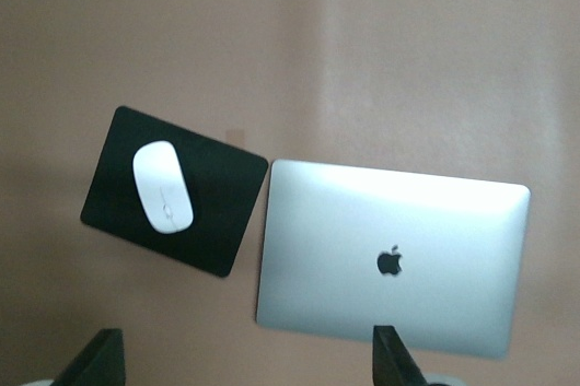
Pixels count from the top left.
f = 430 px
Centering the tool tip on the laptop seen at (416, 253) calls for a sideways translation of 17.7 cm right.
